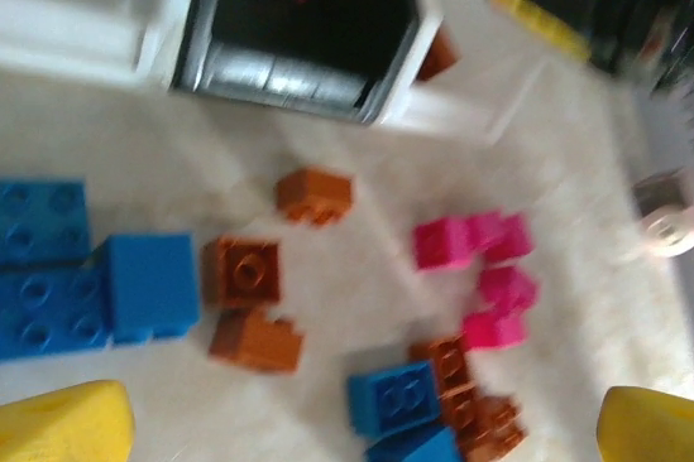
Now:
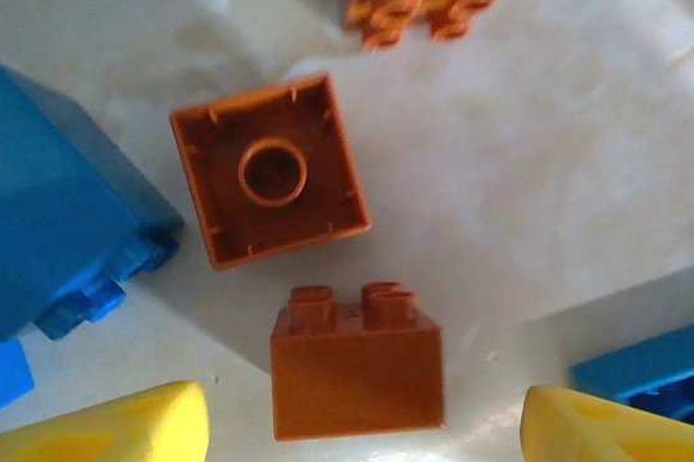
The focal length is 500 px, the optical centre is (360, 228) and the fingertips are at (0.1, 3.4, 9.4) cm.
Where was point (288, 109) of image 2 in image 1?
[258, 250]
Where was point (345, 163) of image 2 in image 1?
[279, 274]
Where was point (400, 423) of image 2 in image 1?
[280, 367]
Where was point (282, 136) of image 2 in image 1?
[252, 260]
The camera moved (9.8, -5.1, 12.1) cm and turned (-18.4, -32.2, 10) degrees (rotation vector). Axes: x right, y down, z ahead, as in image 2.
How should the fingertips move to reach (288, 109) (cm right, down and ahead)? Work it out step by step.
Match in image 1: (258, 250)
Lens distortion: small
Without the rotation = (258, 250) rotated by (18.4, 32.2, -10) degrees = (542, 71)
Disparity in x = 542 - 288 = 254 px
Pixels from centre = 542 - 360 = 182 px
Depth = (focal length * move right - pixels from centre * move ahead) / disparity = (500 * 9.8 - 182 * 12.1) / 254 = (4900 - 2202.2) / 254 = 2697.8 / 254 = 10.6 cm
Right of the camera = (x - centre x) * depth / focal length = (288 - 360) * 10.6 / 500 = -1.5 cm
Down from the camera = (y - centre y) * depth / focal length = (109 - 228) * 10.6 / 500 = -2.5 cm
Offset = (right, down, depth) - fingertips = (-1.5, -2.5, 10.6) - (0.1, 3.4, 9.4) = (-1.6, -5.9, 1.2) cm
Is that point where the fingertips would close? no
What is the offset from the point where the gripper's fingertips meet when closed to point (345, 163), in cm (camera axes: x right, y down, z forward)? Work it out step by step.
Match in image 1: (279, 274)
Lens distortion: small
Without the rotation = (279, 274) rotated by (18.4, 32.2, -10) degrees = (570, 92)
Disparity in x = 570 - 345 = 225 px
Pixels from centre = 570 - 360 = 210 px
Depth = (focal length * move right - pixels from centre * move ahead) / disparity = (500 * 9.8 - 210 * 12.1) / 225 = (4900 - 2541) / 225 = 2359 / 225 = 10.5 cm
Right of the camera = (x - centre x) * depth / focal length = (345 - 360) * 10.5 / 500 = -0.3 cm
Down from the camera = (y - centre y) * depth / focal length = (163 - 228) * 10.5 / 500 = -1.4 cm
Offset = (right, down, depth) - fingertips = (-0.3, -1.4, 10.5) - (0.1, 3.4, 9.4) = (-0.4, -4.8, 1.1) cm
Is that point where the fingertips would close? no
